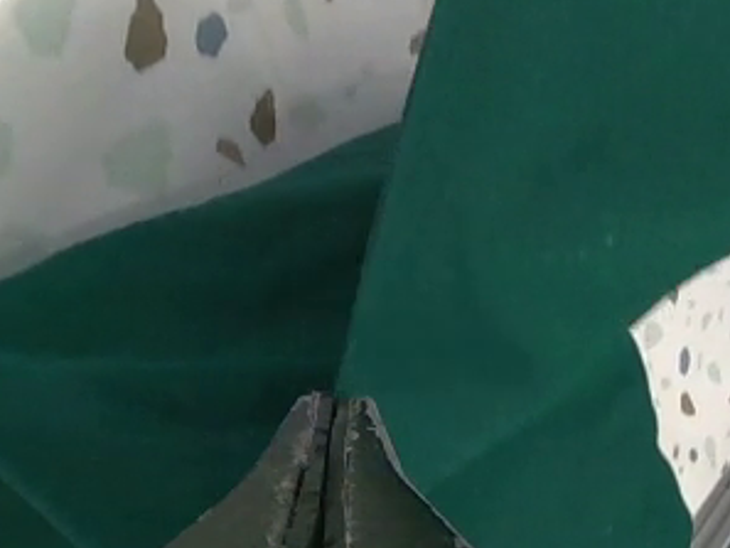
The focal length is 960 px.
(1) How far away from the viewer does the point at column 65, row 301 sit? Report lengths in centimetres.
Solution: In this image, the depth of the point at column 65, row 301 is roughly 28 centimetres.
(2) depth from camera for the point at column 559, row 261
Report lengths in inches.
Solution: The camera is separated from the point at column 559, row 261 by 8 inches.
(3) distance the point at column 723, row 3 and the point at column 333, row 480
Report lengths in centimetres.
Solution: The Euclidean distance from the point at column 723, row 3 to the point at column 333, row 480 measures 19 centimetres.
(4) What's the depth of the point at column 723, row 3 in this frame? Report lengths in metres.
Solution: The camera sees the point at column 723, row 3 at a depth of 0.25 metres.
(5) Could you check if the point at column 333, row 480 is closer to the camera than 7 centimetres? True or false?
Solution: False.
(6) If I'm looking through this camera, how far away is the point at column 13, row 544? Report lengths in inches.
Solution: The estimated depth of the point at column 13, row 544 from the camera is 11 inches.
